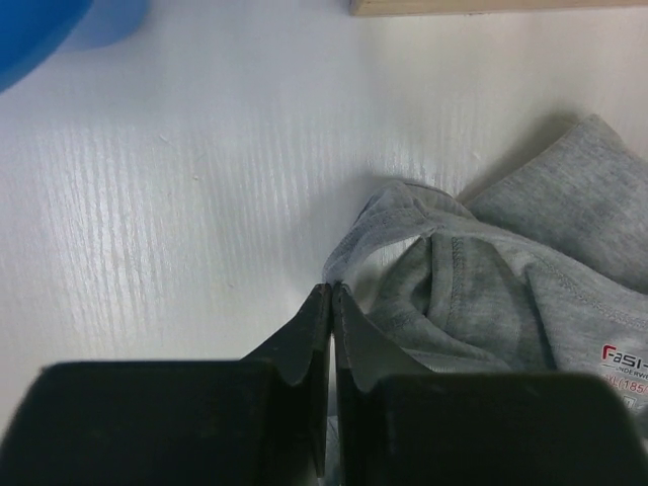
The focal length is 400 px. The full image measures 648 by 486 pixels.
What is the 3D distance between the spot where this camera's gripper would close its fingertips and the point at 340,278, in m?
0.007

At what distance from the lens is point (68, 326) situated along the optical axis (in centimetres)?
18.1

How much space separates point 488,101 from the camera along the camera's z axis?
0.173m

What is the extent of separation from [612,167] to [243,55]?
0.158m

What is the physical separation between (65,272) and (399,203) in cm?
14.9

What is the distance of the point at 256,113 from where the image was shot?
0.164 m

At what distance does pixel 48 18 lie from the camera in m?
0.047

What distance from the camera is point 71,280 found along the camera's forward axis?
175mm

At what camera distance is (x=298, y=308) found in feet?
0.626

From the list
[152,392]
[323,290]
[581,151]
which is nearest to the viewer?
[152,392]

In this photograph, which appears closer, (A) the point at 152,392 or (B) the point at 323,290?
(A) the point at 152,392

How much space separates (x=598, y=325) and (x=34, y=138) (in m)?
0.238

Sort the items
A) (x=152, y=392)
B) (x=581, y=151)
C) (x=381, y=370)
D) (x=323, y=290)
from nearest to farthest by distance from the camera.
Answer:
(x=152, y=392)
(x=381, y=370)
(x=323, y=290)
(x=581, y=151)

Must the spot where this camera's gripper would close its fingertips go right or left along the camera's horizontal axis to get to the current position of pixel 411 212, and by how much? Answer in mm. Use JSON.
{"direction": "right", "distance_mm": 32}

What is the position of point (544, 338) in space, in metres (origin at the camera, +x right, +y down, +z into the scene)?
(0.090, 0.040, 0.165)

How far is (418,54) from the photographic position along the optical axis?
0.540 ft

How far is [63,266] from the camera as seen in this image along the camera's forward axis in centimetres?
17.3

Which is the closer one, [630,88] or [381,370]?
[381,370]

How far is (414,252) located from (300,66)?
9.5cm

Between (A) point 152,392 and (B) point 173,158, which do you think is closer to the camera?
(A) point 152,392

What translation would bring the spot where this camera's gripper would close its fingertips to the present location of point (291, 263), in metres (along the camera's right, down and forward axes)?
(-0.019, -0.010, 0.035)

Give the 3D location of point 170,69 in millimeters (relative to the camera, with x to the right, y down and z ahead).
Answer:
(-63, -69, 156)

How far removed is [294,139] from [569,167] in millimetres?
116

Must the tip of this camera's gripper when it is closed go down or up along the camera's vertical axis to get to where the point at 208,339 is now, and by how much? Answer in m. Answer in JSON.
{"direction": "down", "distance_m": 0.027}

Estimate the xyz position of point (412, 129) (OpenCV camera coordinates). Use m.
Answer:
(0.037, -0.050, 0.173)

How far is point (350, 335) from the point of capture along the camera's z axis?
93 millimetres
